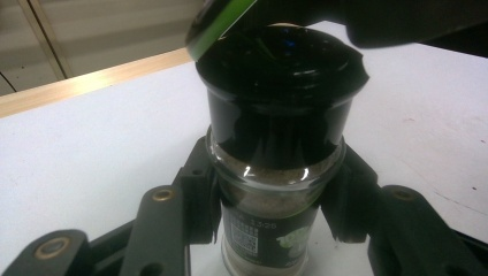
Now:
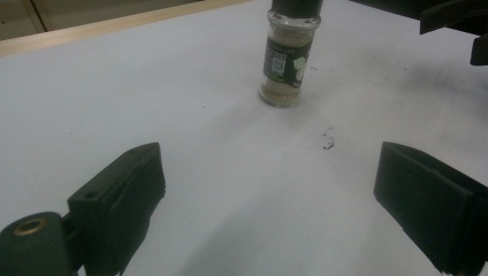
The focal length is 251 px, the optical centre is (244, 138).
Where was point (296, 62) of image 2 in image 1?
[285, 239]
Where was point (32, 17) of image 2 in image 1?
[51, 62]
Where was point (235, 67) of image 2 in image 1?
hidden
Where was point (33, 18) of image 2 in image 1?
[52, 63]
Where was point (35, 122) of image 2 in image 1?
out of view
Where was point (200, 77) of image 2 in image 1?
[134, 201]
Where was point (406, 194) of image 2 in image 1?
on the gripper
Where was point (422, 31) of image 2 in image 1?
out of view
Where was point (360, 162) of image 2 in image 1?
out of view
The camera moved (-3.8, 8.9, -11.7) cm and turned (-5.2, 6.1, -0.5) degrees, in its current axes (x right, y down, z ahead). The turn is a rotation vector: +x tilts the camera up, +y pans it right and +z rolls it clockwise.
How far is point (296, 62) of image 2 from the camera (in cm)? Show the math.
Match in image 1: (285, 239)
Lens distortion: small
Corrected for the turn = (285, 239) rotated by (5.2, -6.1, 0.5) degrees = (256, 213)
Shift in y = 213 - 62 = 151 px
Pixels from centre = 213 - 138 = 75 px
Depth = (focal length * move down - pixels from centre * move ahead) / shift = (251 * 8.9 - 75 * (-11.7)) / 151 = (2233.9 - (-877.5)) / 151 = 3111.4 / 151 = 20.6 cm
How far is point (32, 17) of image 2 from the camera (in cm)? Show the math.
Match in image 1: (51, 62)
Lens distortion: small
Corrected for the turn = (51, 62) rotated by (5.2, -6.1, 0.5) degrees = (-3, 25)
Shift in x = -3 - 32 = -35 px
Pixels from centre = -3 - 244 = -247 px
Depth = (focal length * move right - pixels from centre * move ahead) / shift = (251 * (-3.8) - (-247) * (-11.7)) / (-35) = (-953.8 - 2889.9) / (-35) = -3843.7 / (-35) = 109.8 cm
